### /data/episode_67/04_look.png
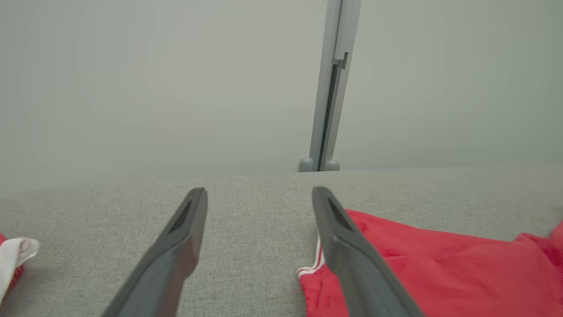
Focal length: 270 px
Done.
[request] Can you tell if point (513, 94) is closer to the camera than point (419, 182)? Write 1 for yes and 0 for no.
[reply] 0
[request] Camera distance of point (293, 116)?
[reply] 0.671 m
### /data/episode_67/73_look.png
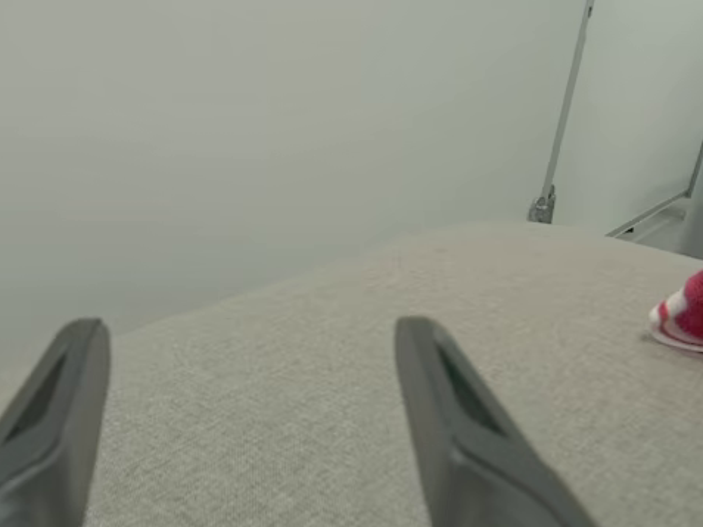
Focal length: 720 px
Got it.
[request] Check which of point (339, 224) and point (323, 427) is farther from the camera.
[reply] point (339, 224)
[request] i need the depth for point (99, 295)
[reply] 0.615 m
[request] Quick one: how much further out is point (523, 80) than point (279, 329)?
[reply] 0.689 m
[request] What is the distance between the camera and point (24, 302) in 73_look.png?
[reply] 0.562 m
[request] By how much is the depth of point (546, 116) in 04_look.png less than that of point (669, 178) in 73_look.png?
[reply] 0.369 m
